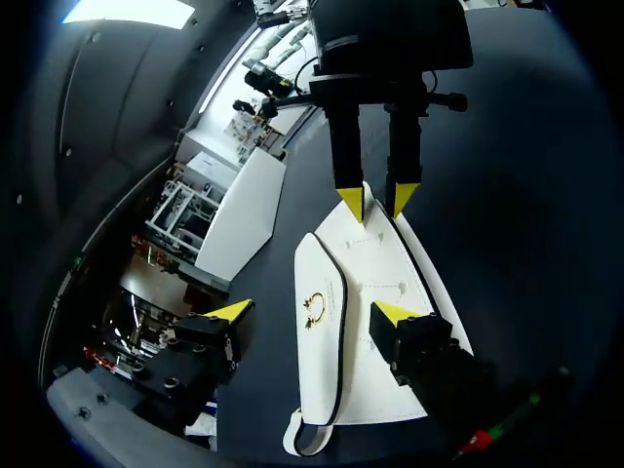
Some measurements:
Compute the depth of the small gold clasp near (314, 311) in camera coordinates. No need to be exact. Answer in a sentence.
The range from the camera to the small gold clasp near (314, 311) is 7 inches.

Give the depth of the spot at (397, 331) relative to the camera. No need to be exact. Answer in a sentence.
The camera sees the spot at (397, 331) at a depth of 3 inches.

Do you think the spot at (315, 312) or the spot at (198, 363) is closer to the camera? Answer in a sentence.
Depth-wise, of the spot at (315, 312) and the spot at (198, 363), the nearer is the spot at (198, 363).

